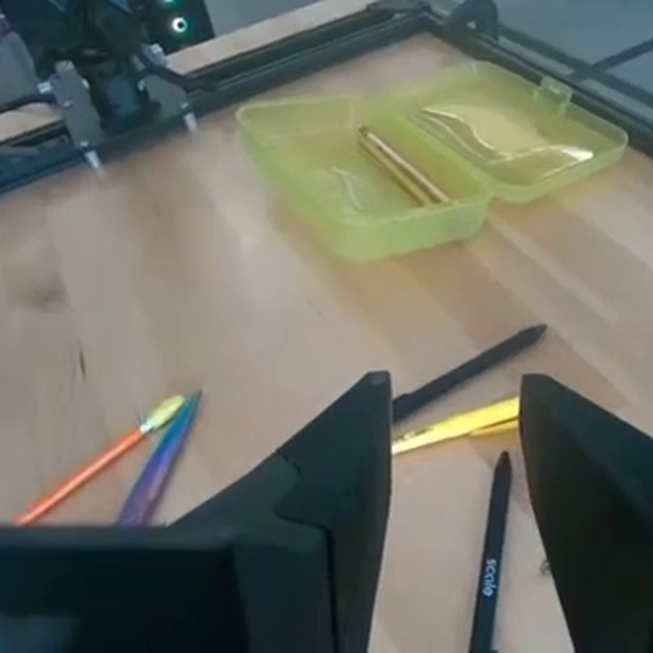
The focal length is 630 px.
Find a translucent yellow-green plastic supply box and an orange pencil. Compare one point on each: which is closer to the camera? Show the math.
Translucent yellow-green plastic supply box: at (495, 134), depth ≈ 59.5 cm
Orange pencil: at (159, 418), depth ≈ 40.5 cm
Comparison: 40.5 < 59.5
Closer to the camera: orange pencil
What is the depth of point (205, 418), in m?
0.41
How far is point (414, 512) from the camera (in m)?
0.35
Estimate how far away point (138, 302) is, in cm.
49.5
